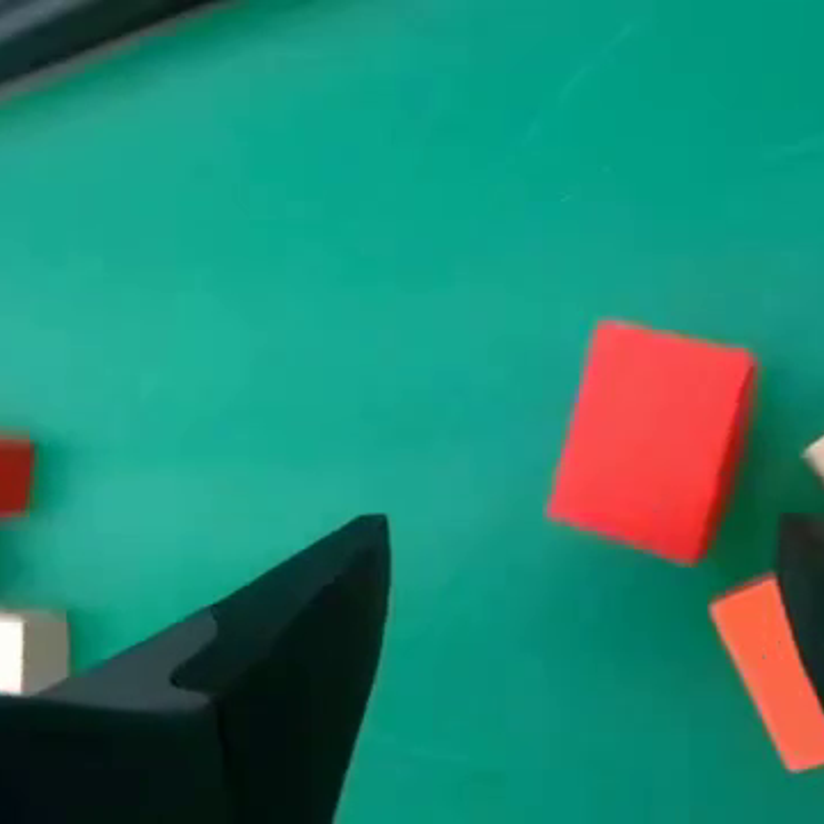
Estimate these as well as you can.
Rotate this image 180 degrees: would the orange-red block at 747,614 then appear lower than the red block at 660,415?
Answer:
no
If the camera had to dodge the orange-red block at 747,614, which way should it dodge, left or right?
Answer:
left
Tapping the orange-red block at 747,614 on its right edge sends it which way, toward the centre or away from the centre of the image?
Answer:
toward the centre
